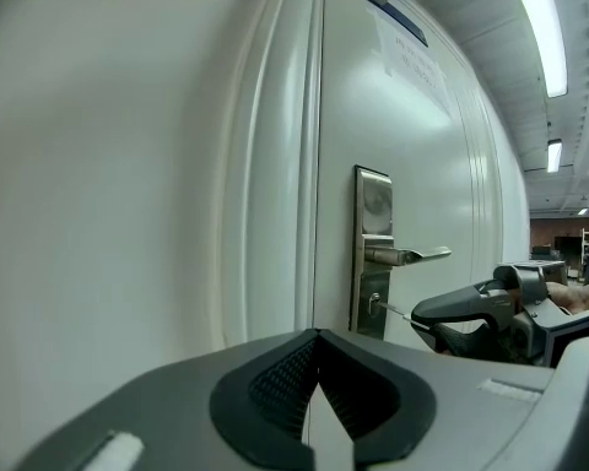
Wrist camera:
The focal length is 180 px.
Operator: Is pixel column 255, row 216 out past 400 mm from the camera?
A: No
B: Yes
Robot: A
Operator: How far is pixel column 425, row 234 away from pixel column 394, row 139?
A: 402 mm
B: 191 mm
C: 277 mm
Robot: B
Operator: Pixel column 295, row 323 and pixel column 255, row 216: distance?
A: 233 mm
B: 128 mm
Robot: B
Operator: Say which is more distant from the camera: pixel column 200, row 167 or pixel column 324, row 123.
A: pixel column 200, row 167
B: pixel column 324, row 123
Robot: B
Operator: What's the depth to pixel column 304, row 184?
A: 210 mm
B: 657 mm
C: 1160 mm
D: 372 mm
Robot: A
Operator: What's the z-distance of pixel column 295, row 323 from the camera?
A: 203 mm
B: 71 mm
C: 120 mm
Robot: A
